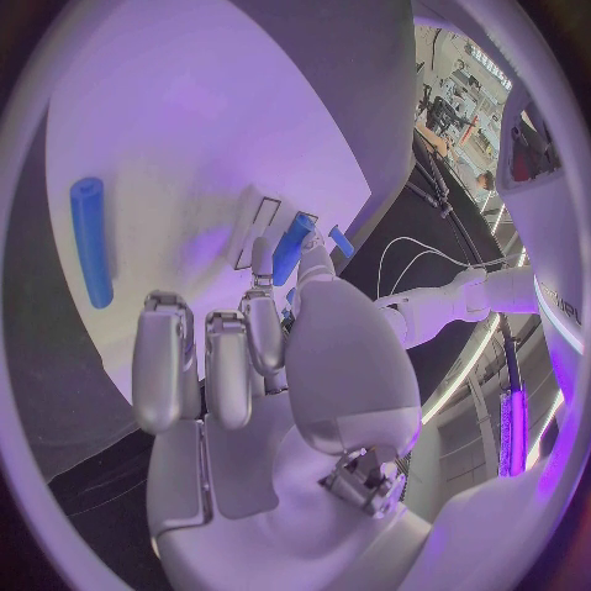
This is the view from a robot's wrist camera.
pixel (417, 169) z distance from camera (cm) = 56.2
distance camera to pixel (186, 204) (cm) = 7.5
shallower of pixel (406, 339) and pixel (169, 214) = pixel (169, 214)
